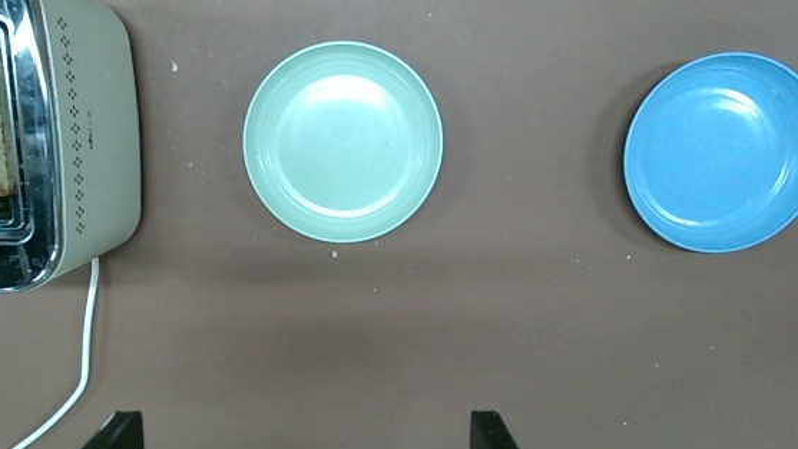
[request] Estimate the distance between the camera and the mint green plate near [344, 124].
[reply] 0.564m.
[request] What's the sideways correction so the jaws line up with the mint green plate near [344, 124]?
[reply] Right 0.010m.
